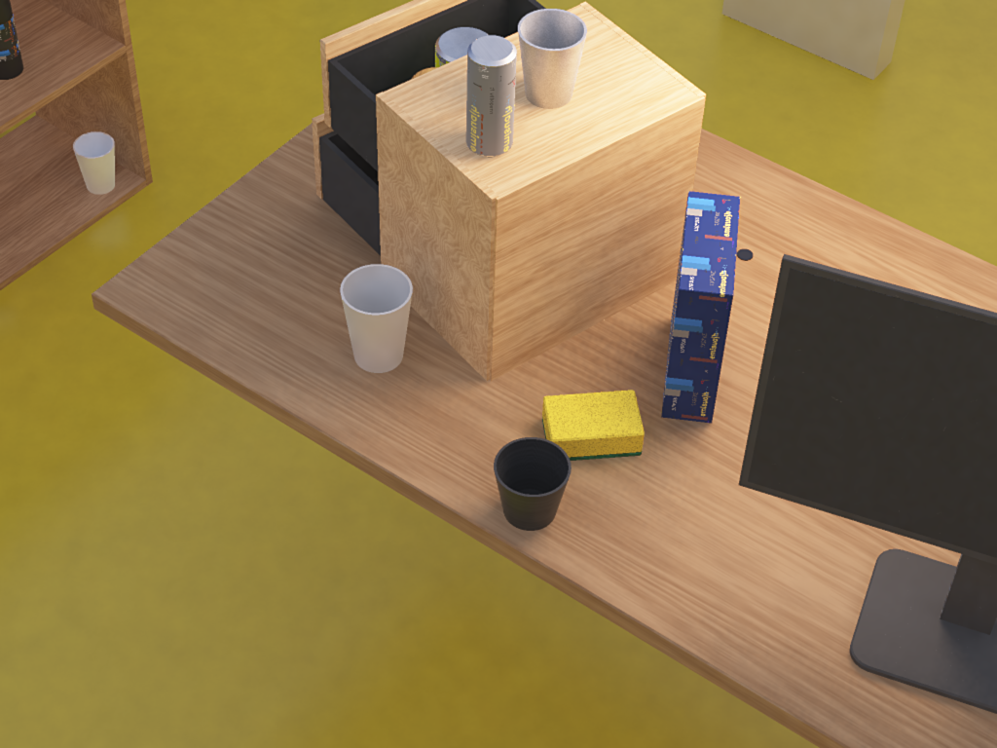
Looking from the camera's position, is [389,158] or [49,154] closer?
[389,158]

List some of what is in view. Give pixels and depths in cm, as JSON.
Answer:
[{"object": "cup", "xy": [550, 56], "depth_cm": 203.8}]

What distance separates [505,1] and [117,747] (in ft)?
4.016

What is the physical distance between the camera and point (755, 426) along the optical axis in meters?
1.861

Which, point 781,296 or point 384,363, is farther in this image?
point 384,363

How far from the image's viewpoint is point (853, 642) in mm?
1955

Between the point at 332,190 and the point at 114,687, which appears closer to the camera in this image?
the point at 332,190

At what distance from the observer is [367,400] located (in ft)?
7.174

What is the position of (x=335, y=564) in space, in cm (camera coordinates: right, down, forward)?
(-26.1, 30.5, 291.9)

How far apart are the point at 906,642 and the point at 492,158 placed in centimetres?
69.8

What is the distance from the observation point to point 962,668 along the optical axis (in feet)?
6.351

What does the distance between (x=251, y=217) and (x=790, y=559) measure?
0.852 m

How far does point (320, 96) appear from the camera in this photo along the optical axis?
146.49 inches

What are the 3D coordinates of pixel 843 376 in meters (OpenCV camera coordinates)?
(0.334, 0.002, 1.765)

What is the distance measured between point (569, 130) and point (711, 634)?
0.590 metres

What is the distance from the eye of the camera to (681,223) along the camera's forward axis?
7.426 ft

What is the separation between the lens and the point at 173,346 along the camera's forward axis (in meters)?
2.249

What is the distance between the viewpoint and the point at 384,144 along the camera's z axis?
2156mm
